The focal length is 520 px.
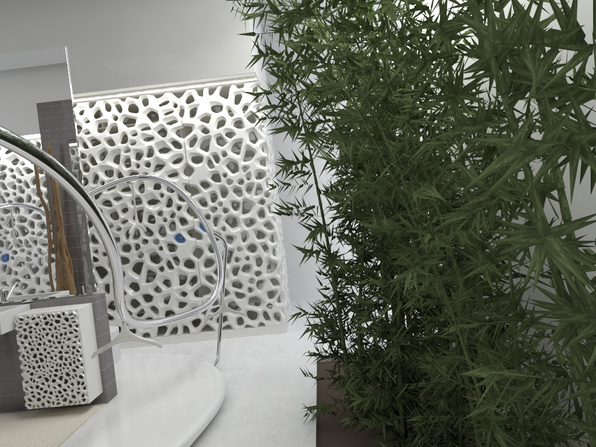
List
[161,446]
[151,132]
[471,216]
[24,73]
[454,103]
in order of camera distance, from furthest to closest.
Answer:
1. [151,132]
2. [24,73]
3. [161,446]
4. [454,103]
5. [471,216]

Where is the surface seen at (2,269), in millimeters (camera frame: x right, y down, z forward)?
(-2406, 371, 4197)

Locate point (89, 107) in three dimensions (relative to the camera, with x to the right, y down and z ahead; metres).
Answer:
(-2.63, -1.46, 6.51)

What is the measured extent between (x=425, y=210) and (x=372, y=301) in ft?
3.03

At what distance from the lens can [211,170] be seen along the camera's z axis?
6356 mm

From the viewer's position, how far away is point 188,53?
592 centimetres

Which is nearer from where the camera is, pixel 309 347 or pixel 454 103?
pixel 454 103

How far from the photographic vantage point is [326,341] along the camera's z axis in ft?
12.5

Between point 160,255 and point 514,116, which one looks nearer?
point 514,116

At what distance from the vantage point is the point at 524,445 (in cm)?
163

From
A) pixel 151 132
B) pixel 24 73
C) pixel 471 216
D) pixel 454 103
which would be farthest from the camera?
pixel 151 132

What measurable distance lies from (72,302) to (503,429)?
3.41 m

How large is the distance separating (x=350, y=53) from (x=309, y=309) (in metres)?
5.08

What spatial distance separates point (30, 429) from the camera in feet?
12.0

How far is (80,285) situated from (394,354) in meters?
2.69

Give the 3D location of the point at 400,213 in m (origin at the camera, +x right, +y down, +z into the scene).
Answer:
(0.53, -0.05, 2.65)

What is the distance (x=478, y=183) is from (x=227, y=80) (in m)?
5.44

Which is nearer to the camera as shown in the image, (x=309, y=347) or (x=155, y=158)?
(x=309, y=347)

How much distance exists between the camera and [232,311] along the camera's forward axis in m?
5.01

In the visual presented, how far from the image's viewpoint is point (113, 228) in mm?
6430

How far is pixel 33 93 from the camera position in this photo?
13.6 ft

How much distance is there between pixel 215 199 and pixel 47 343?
13.0 ft

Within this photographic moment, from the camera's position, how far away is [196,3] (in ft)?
19.3
